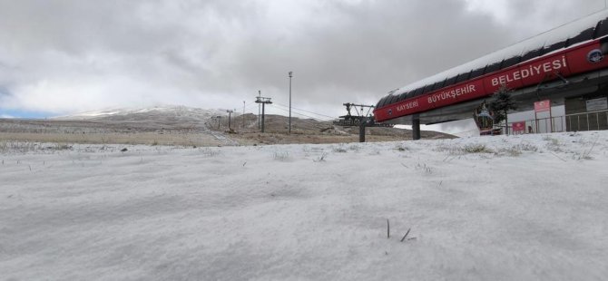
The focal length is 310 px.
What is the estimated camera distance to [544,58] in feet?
53.7

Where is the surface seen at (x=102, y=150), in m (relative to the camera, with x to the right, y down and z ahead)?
(-5.19, 0.25, 8.04)

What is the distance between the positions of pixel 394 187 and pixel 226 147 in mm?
5226

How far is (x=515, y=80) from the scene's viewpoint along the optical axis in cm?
1791

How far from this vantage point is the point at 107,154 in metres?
5.67

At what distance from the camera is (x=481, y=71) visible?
20203 mm

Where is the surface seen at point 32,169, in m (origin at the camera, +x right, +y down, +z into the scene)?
(-3.58, 0.39, 4.12)

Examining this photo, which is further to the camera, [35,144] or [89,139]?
[89,139]

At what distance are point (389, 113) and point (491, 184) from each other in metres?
26.7

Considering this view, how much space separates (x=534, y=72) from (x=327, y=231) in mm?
19528

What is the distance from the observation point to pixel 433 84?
24172mm

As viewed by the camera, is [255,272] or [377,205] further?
[377,205]

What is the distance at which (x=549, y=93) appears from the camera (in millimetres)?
17516

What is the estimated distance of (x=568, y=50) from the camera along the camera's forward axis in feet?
50.1

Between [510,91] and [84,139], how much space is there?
26.4 metres

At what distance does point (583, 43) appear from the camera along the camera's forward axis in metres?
14.8

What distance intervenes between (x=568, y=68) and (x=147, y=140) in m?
26.3

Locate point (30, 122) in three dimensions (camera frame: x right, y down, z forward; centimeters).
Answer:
(-5416, -350, 6188)

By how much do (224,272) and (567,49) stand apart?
1968cm

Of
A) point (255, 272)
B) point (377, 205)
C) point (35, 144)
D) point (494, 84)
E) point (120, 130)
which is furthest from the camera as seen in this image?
point (120, 130)

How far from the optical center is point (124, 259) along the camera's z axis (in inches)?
78.3

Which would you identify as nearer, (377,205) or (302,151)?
(377,205)

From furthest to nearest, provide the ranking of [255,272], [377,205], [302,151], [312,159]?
[302,151]
[312,159]
[377,205]
[255,272]
